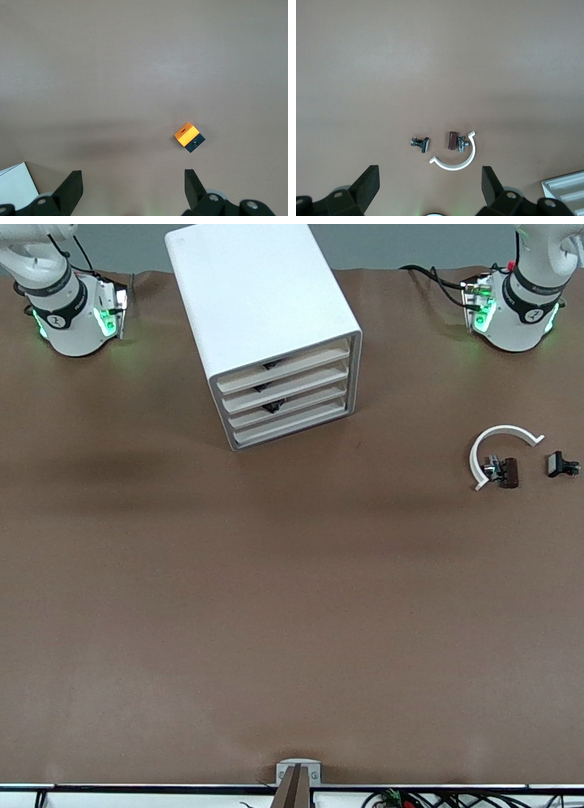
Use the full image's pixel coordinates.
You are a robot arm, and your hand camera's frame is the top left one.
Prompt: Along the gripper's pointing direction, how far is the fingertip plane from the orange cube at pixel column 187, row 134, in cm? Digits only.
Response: 41.1

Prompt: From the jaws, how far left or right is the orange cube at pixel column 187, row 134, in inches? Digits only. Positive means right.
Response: +6.1

